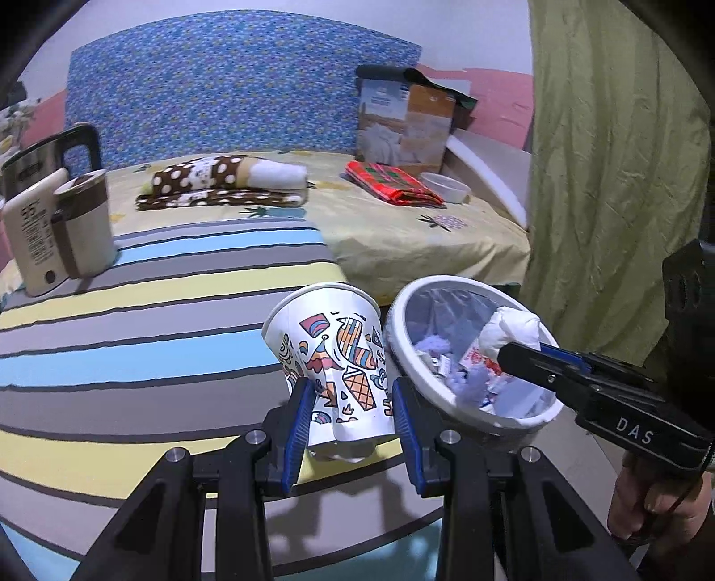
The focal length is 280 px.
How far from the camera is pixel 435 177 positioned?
44.74 inches

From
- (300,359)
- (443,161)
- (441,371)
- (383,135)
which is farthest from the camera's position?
(443,161)

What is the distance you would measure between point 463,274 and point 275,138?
1.140 m

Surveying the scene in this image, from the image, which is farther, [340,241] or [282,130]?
[282,130]

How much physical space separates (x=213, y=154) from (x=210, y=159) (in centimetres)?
61.0

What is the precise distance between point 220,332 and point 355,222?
0.502m

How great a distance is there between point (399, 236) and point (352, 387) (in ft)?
1.983

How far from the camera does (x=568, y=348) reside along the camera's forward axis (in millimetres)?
782

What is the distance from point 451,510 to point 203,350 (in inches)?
9.10

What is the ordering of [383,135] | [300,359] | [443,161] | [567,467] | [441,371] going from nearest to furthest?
[300,359] → [441,371] → [567,467] → [383,135] → [443,161]

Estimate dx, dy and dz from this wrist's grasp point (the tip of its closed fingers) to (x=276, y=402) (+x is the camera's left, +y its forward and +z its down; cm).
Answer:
(5.9, 6.7, 3.4)

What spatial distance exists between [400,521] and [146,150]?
158.8cm

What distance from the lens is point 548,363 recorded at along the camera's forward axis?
4.90 inches

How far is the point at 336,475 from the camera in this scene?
162mm

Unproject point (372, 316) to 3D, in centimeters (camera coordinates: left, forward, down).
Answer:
(-0.9, 14.4, 0.2)

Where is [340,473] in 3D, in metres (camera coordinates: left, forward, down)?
(0.010, 0.164, 0.109)

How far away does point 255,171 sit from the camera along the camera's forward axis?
2.059 ft

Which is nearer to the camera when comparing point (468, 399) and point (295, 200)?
point (468, 399)

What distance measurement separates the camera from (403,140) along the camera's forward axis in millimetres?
1036

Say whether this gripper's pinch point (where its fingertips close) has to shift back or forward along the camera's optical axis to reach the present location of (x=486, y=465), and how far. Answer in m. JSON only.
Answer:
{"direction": "back", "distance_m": 0.065}

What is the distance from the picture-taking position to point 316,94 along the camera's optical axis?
1.076m

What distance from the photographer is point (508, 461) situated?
65mm

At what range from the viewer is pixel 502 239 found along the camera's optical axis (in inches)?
31.77

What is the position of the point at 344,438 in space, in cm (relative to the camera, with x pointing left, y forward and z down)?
(0.4, 10.3, 5.1)

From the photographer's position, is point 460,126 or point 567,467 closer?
point 567,467

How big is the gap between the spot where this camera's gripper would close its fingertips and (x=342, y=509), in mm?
93

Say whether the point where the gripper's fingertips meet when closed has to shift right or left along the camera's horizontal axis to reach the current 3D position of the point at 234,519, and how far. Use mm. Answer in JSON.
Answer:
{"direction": "left", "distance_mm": 26}
